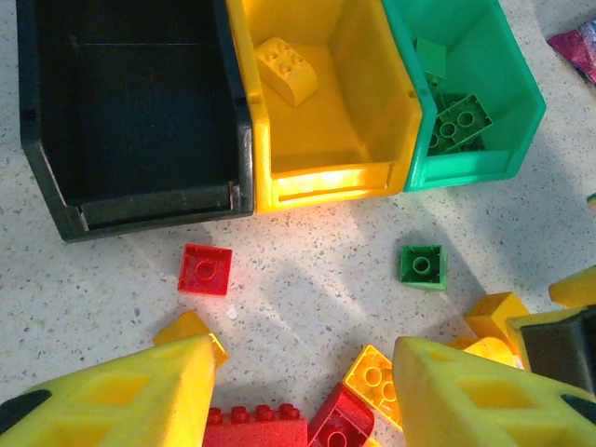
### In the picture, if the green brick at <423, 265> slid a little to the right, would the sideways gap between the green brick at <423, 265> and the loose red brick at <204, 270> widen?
yes

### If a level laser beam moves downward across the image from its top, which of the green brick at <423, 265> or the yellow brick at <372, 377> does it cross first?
the green brick

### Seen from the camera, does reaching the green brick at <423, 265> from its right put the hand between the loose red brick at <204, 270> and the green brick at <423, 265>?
no

